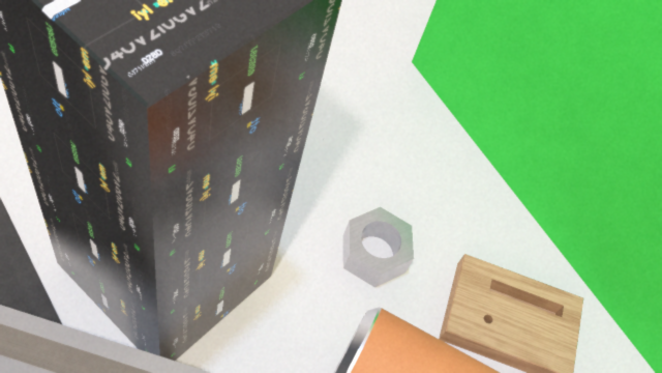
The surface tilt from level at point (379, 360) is 9°.
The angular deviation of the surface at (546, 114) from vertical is 0°.
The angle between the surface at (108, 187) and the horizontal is 90°.
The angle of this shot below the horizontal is 57°.
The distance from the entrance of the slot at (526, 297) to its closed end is 1 centimeter.
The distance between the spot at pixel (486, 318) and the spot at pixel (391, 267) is 5 centimeters.
